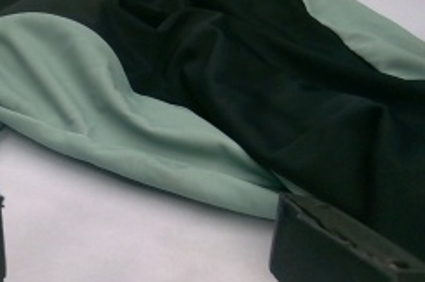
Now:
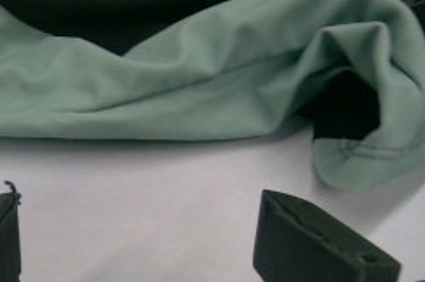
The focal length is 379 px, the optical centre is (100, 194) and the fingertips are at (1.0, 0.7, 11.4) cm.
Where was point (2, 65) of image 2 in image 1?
[126, 109]
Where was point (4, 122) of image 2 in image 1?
[125, 156]
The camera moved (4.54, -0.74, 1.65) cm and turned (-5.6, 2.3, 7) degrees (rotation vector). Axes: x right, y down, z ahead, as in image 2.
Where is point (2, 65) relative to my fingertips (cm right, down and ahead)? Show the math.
In image 1: (126, 109)
Lens distortion: small
Without the rotation = (126, 109) rotated by (5.6, -2.3, -7) degrees = (98, 68)
Shift in x = 98 - 2 = 96 px
Pixels from centre = 98 - 100 = -2 px
Depth = (focal length * move right - pixels from centre * move ahead) / shift = (379 * 4.54 - (-2) * 1.65) / 96 = (1720.66 - (-3.3)) / 96 = 1723.96 / 96 = 18.0 cm
Right of the camera = (x - centre x) * depth / focal length = (2 - 100) * 18.0 / 379 = -4.7 cm
Down from the camera = (y - centre y) * depth / focal length = (65 - 194) * 18.0 / 379 = -6.1 cm
Offset = (right, down, depth) - fingertips = (-4.7, -6.1, 18.0) - (1.0, 0.7, 11.4) = (-5.7, -6.8, 6.6) cm
Between the fingers? no
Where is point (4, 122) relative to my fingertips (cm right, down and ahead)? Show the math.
In image 1: (125, 156)
Lens distortion: small
Without the rotation = (125, 156) rotated by (5.6, -2.3, -7) degrees = (103, 116)
Shift in x = 103 - 4 = 99 px
Pixels from centre = 103 - 100 = 3 px
Depth = (focal length * move right - pixels from centre * move ahead) / shift = (379 * 4.54 - 3 * 1.65) / 99 = (1720.66 - 4.95) / 99 = 1715.71 / 99 = 17.3 cm
Right of the camera = (x - centre x) * depth / focal length = (4 - 100) * 17.3 / 379 = -4.4 cm
Down from the camera = (y - centre y) * depth / focal length = (122 - 194) * 17.3 / 379 = -3.3 cm
Offset = (right, down, depth) - fingertips = (-4.4, -3.3, 17.3) - (1.0, 0.7, 11.4) = (-5.4, -4.0, 5.9) cm
Between the fingers? no
